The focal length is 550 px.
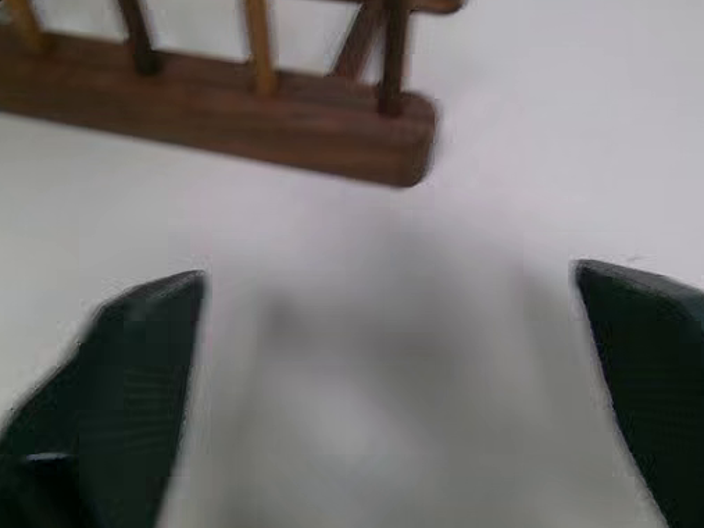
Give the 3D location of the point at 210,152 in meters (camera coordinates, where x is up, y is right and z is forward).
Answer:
(0.034, -0.043, 0.167)

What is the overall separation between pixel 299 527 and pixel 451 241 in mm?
77

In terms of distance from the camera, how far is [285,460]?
0.354 feet

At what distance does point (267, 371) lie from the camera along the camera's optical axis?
11.9 cm

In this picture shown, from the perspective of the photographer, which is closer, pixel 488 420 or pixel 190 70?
pixel 488 420

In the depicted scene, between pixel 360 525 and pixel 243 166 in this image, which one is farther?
pixel 243 166

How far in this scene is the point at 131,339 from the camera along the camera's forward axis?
0.232 feet

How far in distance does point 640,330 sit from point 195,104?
12.7 cm

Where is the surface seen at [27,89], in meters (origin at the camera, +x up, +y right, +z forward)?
(0.054, -0.101, 0.166)

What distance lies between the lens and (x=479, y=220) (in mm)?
147

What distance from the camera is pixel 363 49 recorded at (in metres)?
0.187

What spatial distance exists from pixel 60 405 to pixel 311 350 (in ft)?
0.217

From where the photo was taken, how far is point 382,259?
5.52 inches

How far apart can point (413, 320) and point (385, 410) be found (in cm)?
2.3

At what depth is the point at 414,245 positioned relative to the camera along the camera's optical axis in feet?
0.469

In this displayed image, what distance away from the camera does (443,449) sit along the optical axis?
11.1cm

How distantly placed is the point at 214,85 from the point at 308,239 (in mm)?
56

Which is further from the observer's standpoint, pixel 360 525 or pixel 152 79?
pixel 152 79

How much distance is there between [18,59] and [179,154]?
6.0 centimetres

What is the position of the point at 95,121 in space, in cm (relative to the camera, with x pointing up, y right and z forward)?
(4.5, -8.1, 16.9)

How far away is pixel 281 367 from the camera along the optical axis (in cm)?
12.0
